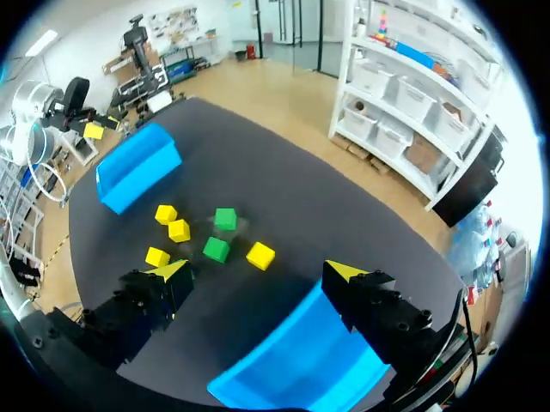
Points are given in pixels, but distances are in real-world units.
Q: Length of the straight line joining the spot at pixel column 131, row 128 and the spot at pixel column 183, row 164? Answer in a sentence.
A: My estimate is 2173 millimeters.
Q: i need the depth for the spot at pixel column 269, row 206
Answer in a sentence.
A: Its depth is about 335 millimeters.
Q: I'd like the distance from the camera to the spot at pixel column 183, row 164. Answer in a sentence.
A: It's 414 millimeters away.
